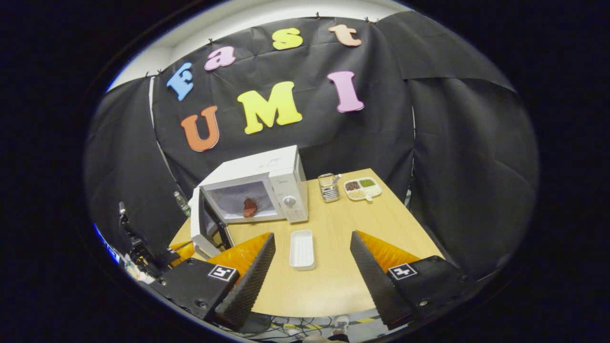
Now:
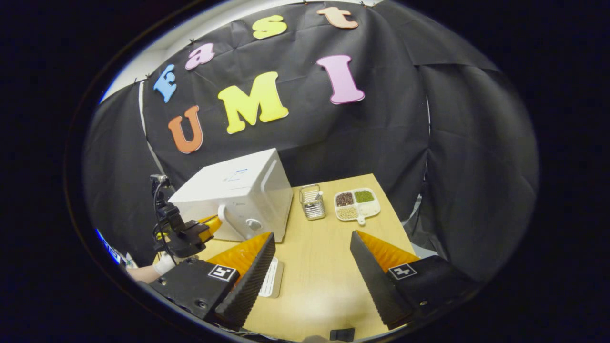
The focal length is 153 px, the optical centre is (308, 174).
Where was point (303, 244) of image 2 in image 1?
[327, 218]
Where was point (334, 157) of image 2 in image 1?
[338, 156]
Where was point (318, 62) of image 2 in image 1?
[328, 76]
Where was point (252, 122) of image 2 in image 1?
[270, 124]
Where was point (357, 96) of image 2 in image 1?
[358, 106]
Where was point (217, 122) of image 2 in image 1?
[235, 122]
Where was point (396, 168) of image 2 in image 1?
[388, 164]
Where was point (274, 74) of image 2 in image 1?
[291, 84]
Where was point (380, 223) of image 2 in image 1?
[384, 201]
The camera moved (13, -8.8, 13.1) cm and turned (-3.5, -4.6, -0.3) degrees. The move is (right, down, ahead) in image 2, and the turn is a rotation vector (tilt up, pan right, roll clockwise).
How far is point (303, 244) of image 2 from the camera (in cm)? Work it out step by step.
Same point in image 1: (327, 218)
Lens distortion: too large to triangulate
Depth ≈ 43.0 cm
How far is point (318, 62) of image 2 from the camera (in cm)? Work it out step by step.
Same point in image 1: (328, 76)
Lens distortion: too large to triangulate
Depth ≈ 55.2 cm
